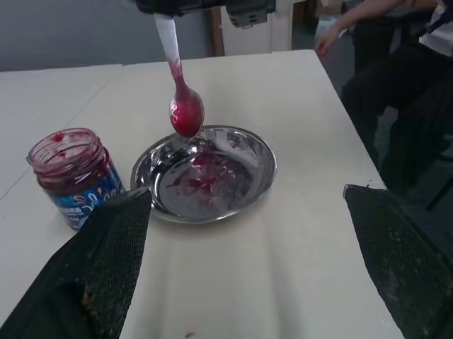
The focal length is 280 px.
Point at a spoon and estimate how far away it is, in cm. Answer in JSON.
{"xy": [186, 104], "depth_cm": 21.6}
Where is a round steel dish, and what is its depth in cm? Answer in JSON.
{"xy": [207, 176], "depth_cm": 28.1}
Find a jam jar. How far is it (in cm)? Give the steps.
Location: (73, 166)
Opposite edges: (47, 193), (107, 151)
Size in the image = sqrt((107 - 47)^2 + (193 - 151)^2) = 73 px
True size: about 5.3 cm
Distance from the camera = focal length * true size / size in the image = 280 * 5.3 / 73 = 20.3 cm
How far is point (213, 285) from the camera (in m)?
0.204
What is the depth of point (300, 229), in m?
0.234
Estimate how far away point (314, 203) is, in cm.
25.5
